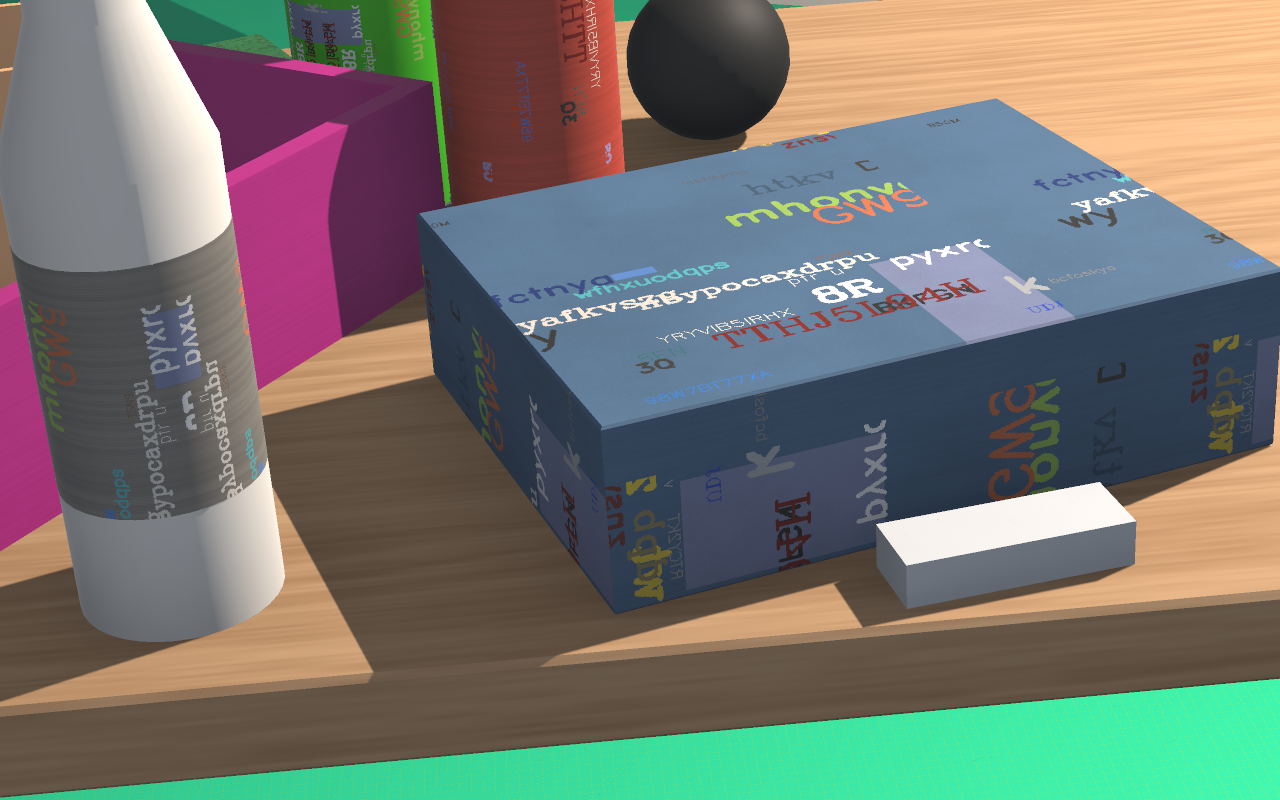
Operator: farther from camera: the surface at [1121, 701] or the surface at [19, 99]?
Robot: the surface at [1121, 701]
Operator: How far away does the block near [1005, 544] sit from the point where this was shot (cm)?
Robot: 66.7 cm
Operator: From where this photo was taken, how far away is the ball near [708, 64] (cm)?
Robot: 96.5 cm
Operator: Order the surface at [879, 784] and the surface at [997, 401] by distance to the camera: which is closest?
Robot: the surface at [997, 401]
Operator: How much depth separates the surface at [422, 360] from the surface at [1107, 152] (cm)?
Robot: 13.7 cm
